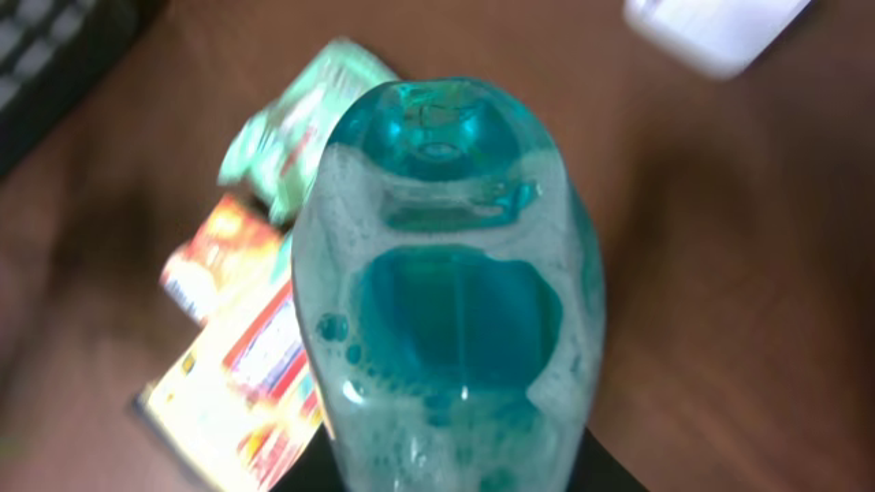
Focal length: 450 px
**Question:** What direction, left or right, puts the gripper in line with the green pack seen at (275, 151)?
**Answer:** left

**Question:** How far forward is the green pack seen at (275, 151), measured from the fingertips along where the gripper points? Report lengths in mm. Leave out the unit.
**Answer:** 226

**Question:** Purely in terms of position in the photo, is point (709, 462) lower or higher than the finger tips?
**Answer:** lower

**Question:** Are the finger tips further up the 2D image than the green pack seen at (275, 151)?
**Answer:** no

